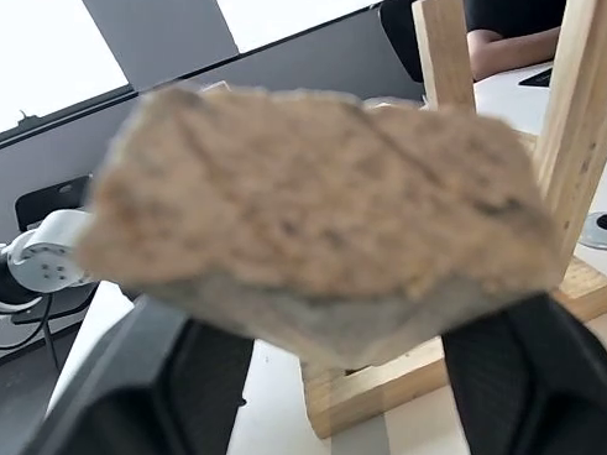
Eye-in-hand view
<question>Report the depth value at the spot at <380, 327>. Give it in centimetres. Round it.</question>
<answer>6 cm or so.</answer>
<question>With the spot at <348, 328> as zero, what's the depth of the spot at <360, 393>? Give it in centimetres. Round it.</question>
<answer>Something like 19 cm.</answer>
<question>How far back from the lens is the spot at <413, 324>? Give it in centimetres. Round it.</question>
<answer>Roughly 6 cm from the viewpoint.</answer>
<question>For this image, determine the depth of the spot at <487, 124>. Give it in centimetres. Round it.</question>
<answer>Around 6 cm.</answer>
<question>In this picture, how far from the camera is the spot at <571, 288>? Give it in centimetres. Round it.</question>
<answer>Roughly 26 cm from the viewpoint.</answer>
